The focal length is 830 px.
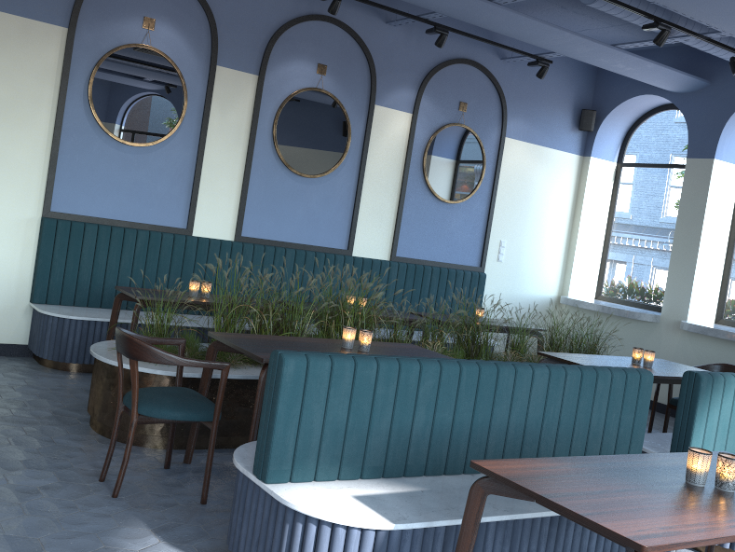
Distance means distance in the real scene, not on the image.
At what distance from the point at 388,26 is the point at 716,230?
400 centimetres

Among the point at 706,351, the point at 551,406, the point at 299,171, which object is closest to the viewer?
the point at 551,406

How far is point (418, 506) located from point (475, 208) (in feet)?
20.5

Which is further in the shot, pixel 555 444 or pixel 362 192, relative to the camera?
pixel 362 192

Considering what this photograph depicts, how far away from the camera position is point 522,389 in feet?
12.5

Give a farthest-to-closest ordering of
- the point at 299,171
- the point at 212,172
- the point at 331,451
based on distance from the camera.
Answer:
1. the point at 299,171
2. the point at 212,172
3. the point at 331,451

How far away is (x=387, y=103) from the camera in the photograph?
27.2 ft

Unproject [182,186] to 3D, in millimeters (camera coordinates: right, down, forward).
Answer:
(-1636, -793, 7216)

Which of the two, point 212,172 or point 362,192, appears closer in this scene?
point 212,172

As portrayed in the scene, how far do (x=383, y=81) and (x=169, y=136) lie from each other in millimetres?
2333

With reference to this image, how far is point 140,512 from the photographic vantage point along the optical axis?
3838 mm

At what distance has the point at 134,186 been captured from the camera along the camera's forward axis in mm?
6979

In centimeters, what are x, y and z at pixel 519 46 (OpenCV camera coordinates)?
(169, -255, 917)

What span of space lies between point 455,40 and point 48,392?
17.8 ft

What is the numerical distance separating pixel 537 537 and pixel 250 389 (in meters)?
2.21

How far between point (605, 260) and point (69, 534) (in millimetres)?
7968

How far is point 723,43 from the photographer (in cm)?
763

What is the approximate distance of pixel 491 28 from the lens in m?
7.37

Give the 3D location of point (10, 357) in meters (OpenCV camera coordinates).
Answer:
(-2.86, 0.65, 6.56)

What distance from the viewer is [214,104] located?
7280 millimetres

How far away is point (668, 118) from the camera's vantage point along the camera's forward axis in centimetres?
962

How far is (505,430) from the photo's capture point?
3.79m
